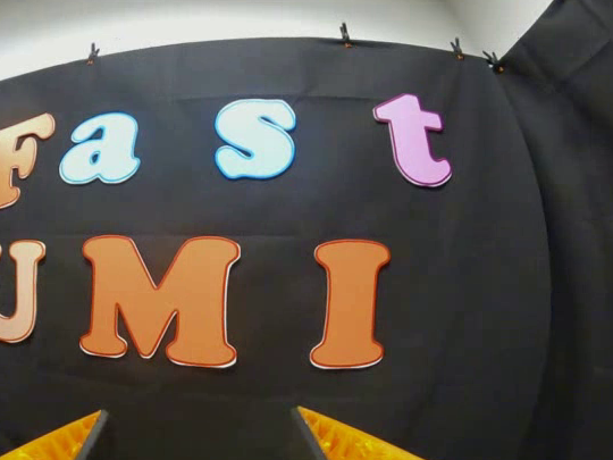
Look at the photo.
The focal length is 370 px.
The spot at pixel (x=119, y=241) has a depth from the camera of 78.0 centimetres.
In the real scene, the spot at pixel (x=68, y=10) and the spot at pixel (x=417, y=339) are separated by 180.6 centimetres, point to point.
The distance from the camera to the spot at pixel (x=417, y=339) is 74.1 centimetres.
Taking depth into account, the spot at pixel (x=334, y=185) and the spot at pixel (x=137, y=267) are 48.4 centimetres apart.
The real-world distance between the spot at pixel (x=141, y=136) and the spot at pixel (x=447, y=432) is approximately 110.2 centimetres.
